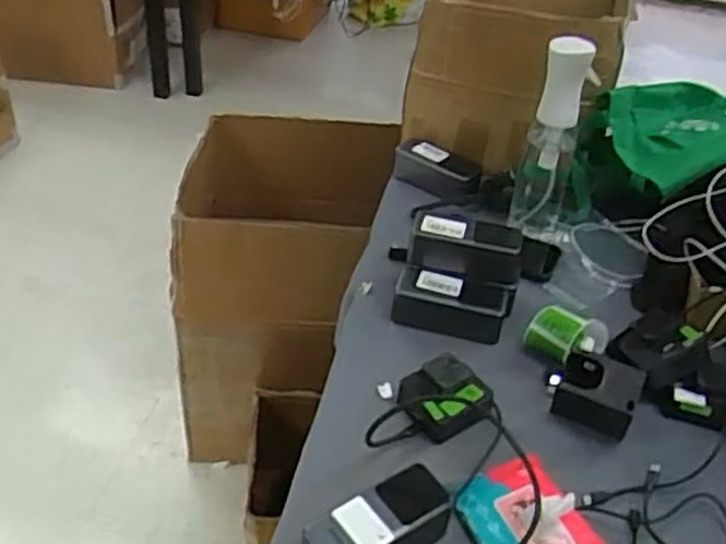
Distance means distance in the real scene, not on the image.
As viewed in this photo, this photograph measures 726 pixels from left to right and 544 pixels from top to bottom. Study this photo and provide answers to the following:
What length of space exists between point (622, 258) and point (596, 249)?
3.8cm

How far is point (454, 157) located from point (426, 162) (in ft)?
0.147

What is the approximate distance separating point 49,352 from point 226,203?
592 millimetres

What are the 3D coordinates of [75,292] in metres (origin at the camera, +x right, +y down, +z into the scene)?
(-0.738, 0.051, 2.034)

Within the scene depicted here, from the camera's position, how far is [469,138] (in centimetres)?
116.3

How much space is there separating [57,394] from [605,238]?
51.03 inches

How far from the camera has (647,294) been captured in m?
0.991

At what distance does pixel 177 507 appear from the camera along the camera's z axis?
157.2 cm

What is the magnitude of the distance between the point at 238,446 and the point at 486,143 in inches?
32.13

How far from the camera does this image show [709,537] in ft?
2.399

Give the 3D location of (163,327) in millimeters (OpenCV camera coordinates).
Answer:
(-492, 135, 1948)

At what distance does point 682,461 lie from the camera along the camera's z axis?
788 millimetres

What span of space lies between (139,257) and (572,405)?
1.499m

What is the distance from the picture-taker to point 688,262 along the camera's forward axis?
0.947 m

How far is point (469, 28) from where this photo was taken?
1095 millimetres

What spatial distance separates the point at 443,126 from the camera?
1.174 metres

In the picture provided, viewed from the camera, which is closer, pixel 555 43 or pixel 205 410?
pixel 555 43

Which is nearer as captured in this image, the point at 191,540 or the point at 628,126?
the point at 628,126

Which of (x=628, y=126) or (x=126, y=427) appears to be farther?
(x=126, y=427)

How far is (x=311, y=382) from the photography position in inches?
57.71

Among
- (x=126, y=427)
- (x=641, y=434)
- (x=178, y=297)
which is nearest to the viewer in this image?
(x=641, y=434)

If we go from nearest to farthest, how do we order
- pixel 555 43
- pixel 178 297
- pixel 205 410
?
pixel 555 43, pixel 178 297, pixel 205 410

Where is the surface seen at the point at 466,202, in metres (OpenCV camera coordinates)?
(0.149, -0.100, 1.122)
